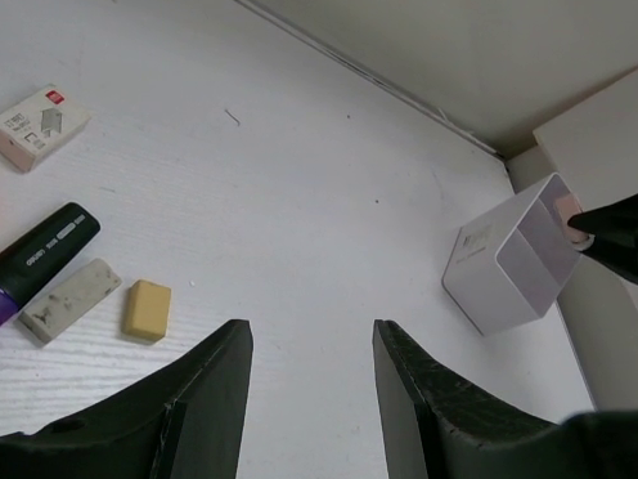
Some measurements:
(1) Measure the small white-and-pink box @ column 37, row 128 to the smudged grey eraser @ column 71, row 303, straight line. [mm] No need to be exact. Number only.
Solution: 109
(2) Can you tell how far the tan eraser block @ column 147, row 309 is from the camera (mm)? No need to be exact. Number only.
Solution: 300
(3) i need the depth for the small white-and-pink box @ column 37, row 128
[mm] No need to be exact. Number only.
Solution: 302
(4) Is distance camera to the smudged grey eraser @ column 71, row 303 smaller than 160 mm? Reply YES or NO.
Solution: NO
